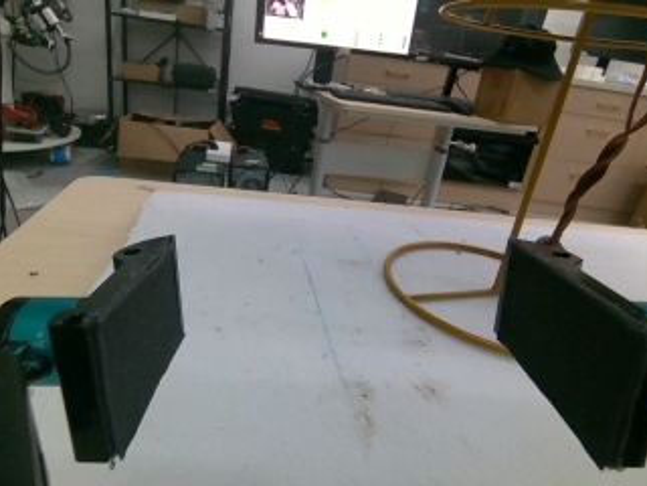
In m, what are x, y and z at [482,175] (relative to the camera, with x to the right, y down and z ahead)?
(0.979, -0.420, 2.779)

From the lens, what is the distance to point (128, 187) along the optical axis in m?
0.474

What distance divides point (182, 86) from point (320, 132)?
146.2 cm

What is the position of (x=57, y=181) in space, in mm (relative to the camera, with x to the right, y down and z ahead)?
(-1384, -320, 2181)

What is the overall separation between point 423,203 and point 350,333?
1987mm

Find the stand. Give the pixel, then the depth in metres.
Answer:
(445,292), 0.345 metres

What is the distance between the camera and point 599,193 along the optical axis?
297.8 centimetres

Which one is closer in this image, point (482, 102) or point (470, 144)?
point (482, 102)

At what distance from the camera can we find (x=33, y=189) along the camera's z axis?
2.025m

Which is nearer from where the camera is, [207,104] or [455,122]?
[455,122]

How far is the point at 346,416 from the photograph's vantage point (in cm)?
20.5

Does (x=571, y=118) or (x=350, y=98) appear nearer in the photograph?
(x=350, y=98)

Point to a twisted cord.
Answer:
(615, 142)

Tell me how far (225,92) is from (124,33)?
0.776m

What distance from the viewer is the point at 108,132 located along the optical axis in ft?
9.060

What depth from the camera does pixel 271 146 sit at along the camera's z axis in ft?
8.817

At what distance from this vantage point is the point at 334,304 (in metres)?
0.299

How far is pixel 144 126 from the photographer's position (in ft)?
7.581

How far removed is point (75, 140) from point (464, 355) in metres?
3.099
